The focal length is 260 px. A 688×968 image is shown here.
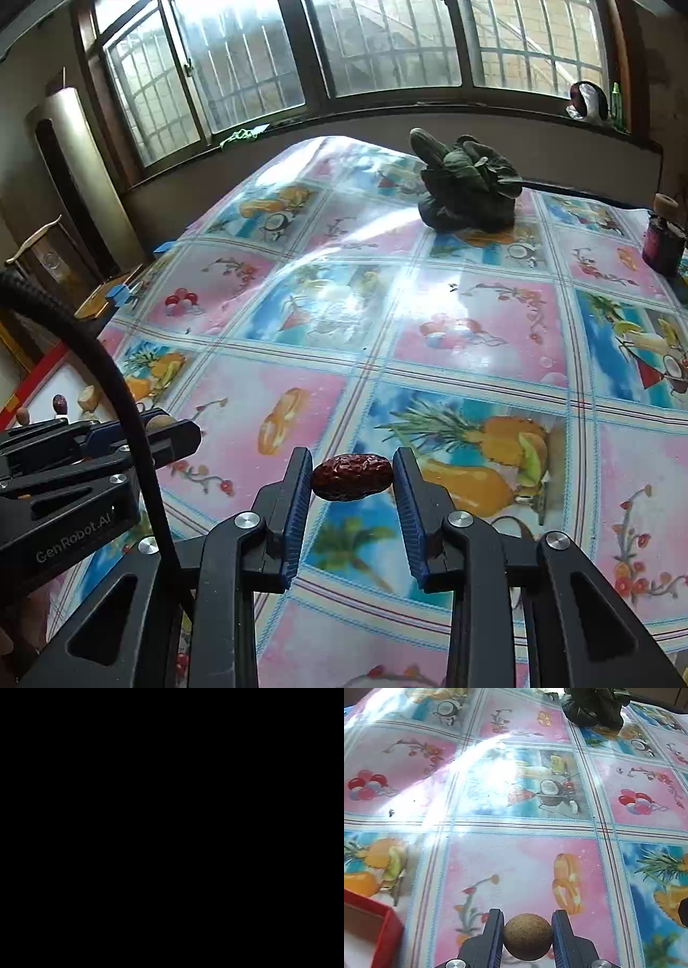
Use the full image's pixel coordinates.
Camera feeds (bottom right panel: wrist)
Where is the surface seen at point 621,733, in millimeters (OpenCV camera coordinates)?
(174, -163, 388)

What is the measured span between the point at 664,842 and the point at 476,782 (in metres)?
0.204

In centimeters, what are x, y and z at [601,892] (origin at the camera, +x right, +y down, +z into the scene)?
(6.7, 4.9, 19.0)

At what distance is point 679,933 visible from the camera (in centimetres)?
16.6

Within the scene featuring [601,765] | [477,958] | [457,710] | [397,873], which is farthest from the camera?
[457,710]

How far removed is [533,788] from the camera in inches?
10.49

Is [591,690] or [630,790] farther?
[591,690]

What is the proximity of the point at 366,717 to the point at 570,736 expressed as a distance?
0.290m

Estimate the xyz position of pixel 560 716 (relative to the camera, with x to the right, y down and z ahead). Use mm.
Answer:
(72, -191, 406)

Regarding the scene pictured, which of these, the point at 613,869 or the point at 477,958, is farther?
the point at 613,869

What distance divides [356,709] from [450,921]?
0.338 meters

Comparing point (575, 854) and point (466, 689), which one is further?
point (466, 689)

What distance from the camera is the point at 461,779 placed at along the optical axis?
272 millimetres

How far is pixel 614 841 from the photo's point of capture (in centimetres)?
22.6

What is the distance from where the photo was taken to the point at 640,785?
288 mm

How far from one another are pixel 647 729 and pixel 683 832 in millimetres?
269

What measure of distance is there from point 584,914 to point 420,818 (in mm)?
167

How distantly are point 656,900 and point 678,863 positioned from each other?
0.057m

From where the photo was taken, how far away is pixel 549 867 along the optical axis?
203 millimetres

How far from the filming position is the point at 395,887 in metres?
0.183

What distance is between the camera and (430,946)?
6.11 inches

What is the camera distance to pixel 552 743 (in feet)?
1.097

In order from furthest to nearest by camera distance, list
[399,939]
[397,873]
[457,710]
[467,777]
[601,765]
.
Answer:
[457,710]
[601,765]
[467,777]
[397,873]
[399,939]
